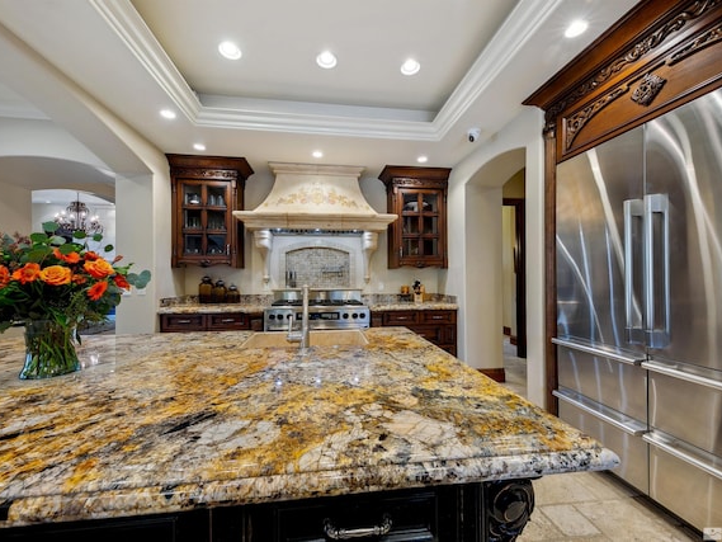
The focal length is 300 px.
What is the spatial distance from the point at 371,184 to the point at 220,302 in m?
2.62

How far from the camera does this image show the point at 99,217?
807 cm

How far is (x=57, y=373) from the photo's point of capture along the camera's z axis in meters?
1.07

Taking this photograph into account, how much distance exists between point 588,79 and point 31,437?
3102 mm

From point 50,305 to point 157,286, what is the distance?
248 cm

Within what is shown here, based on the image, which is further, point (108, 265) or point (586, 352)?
point (586, 352)

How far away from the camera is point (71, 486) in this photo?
0.52 metres

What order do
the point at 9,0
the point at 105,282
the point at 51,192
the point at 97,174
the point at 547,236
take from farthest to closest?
the point at 51,192 → the point at 97,174 → the point at 547,236 → the point at 9,0 → the point at 105,282

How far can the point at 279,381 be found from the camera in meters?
1.05

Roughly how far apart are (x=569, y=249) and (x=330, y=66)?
2.30 m

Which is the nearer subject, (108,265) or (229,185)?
(108,265)

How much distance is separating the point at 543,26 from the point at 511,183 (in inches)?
132

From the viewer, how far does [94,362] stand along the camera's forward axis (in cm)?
124

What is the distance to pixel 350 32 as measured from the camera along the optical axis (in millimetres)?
2105

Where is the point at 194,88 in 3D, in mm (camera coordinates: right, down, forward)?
(-1531, -1670, 2678)

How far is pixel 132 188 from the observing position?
3.09 meters

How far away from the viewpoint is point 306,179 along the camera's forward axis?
149 inches

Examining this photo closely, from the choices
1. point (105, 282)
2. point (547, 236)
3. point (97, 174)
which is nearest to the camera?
point (105, 282)

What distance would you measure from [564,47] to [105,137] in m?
3.52

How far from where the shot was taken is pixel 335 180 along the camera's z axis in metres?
3.87

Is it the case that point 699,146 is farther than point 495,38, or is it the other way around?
point 495,38

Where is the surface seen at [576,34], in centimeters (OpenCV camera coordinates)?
(125, -138, 181)

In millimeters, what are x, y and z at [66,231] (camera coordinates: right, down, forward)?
(-7133, -945, 6930)
